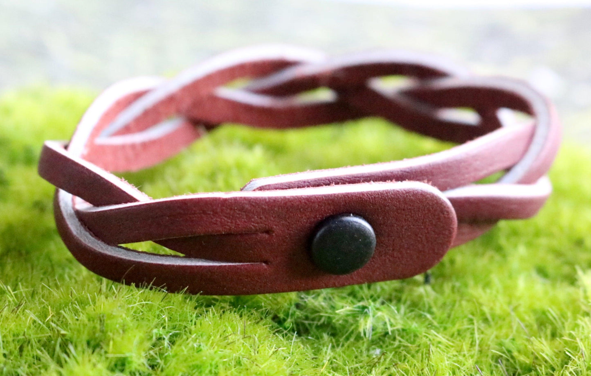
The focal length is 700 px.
distance camera the metal rivet stud
In mm, please. Format: JSON
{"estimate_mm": 95}
Can you tell if the surface at column 132, row 120 is closer to the camera than the leather fastening tab? Format: JSON
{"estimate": false}
Find the depth of the surface at column 272, row 192. In mm, please. Format: JSON
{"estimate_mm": 94}
Distance of the surface at column 313, row 307 from the lens, in mm? Format: JSON
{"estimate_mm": 105}
Depth reading at the surface at column 126, row 92, in mm? Format: JSON
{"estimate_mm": 137}
I'm wondering how far the metal rivet stud at column 342, row 244 is from the leather fastening tab at column 259, row 237. In mm, please. Format: JSON
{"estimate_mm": 11}
Could you work out the distance between the surface at column 272, row 192 and the surface at column 132, row 120, in mm? Format: JSON
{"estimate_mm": 55}
Judging from the image, how far is the surface at column 126, row 92 from the surface at column 313, row 307, in mm? Format: JSON
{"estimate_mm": 60}
